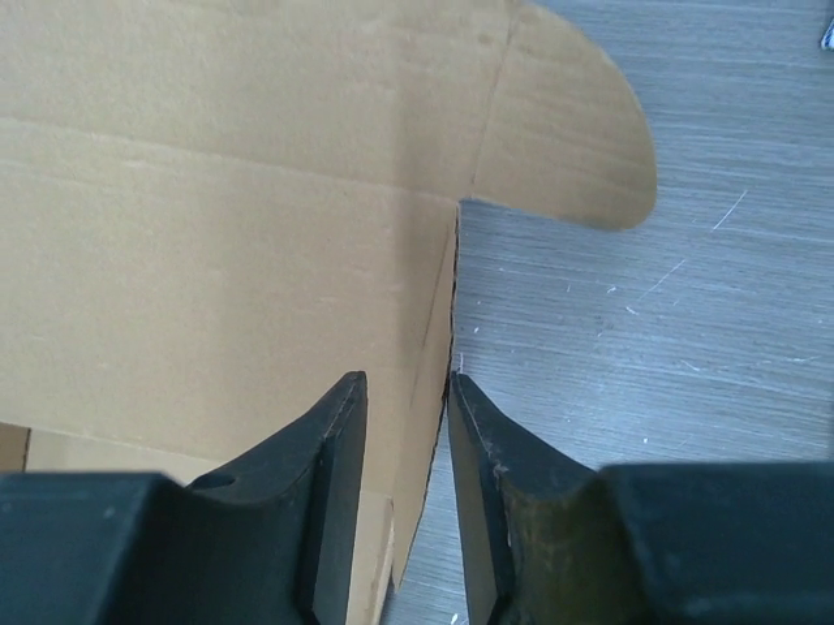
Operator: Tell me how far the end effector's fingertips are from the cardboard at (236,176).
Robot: ~6.7 inches
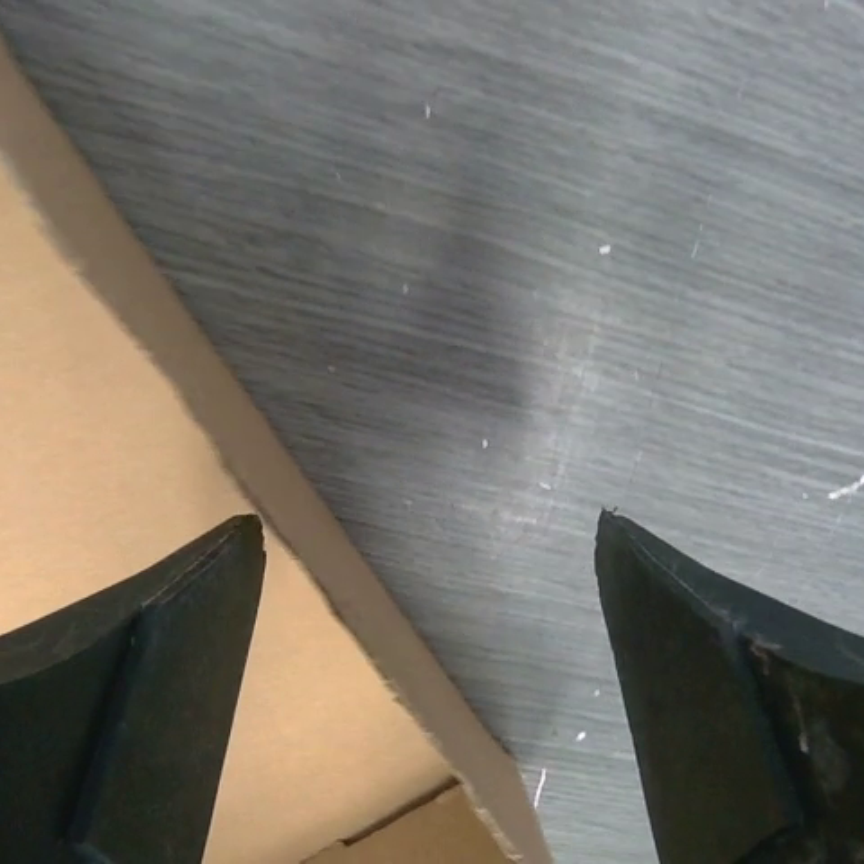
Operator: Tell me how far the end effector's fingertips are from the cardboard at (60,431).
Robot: ~4.0 inches
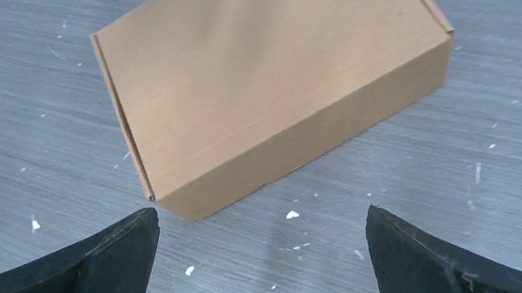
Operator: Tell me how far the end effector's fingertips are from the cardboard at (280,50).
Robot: ~7.1 inches
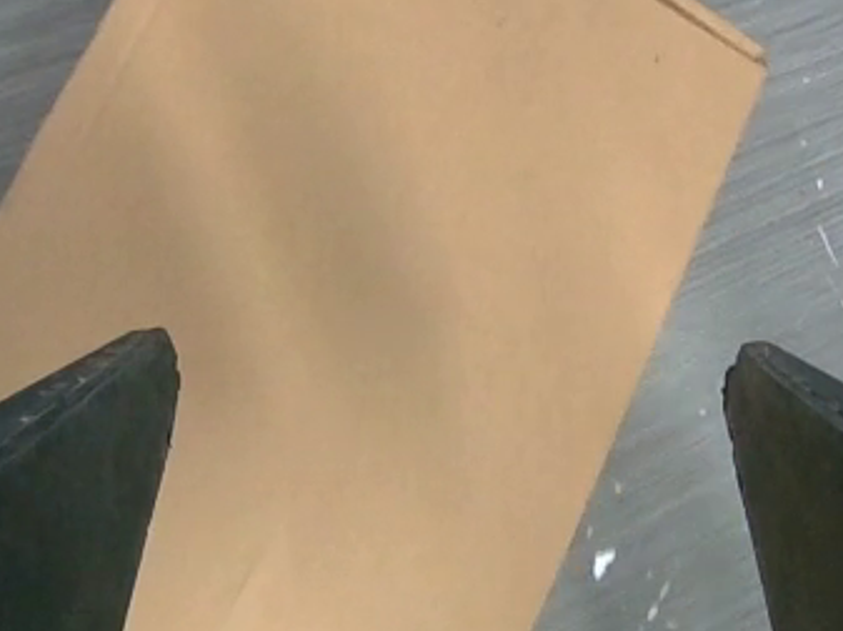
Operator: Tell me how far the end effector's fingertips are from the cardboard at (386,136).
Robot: ~5.1 inches
